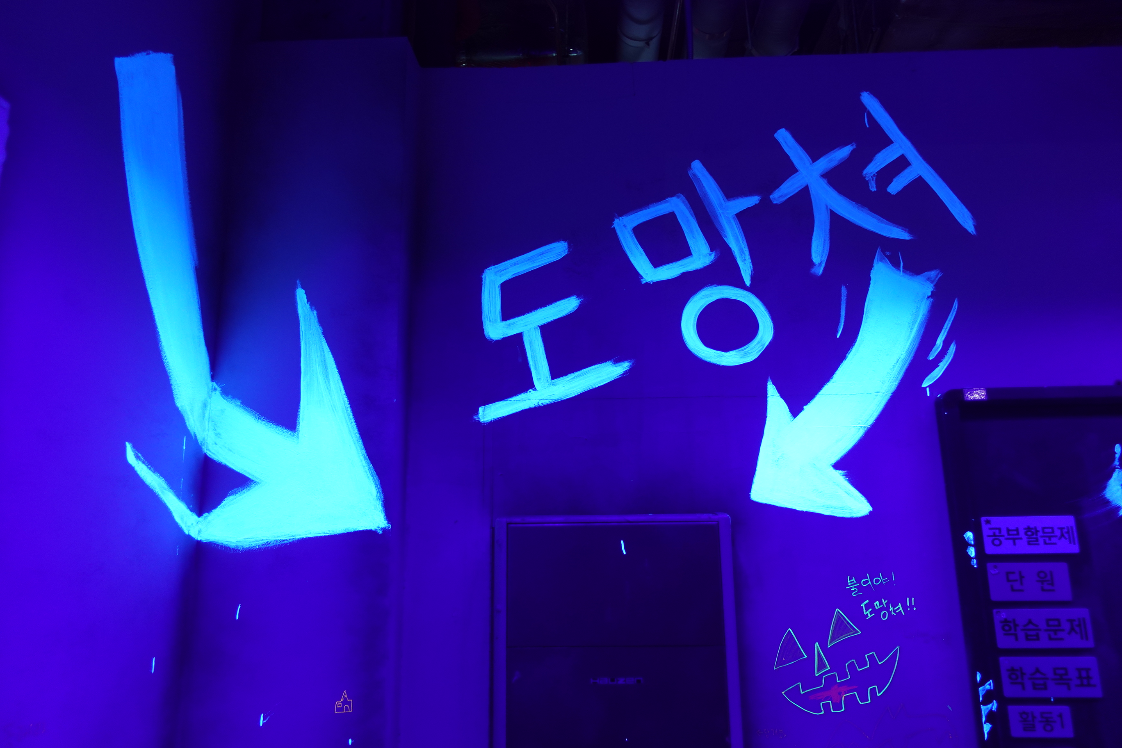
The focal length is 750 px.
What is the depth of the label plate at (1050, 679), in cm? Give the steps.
Edges: (1001, 676), (1099, 676)
Physical size: about 22.3 cm
Apparent size = 1099 - 1001 = 98 px
Depth = focal length * physical size / apparent size = 750 * 22.3 / 98 = 170.7 cm
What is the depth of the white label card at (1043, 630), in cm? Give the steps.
Edges: (995, 627), (1091, 627)
Physical size: about 22.3 cm
Apparent size = 1091 - 995 = 96 px
Depth = focal length * physical size / apparent size = 750 * 22.3 / 96 = 174.2 cm
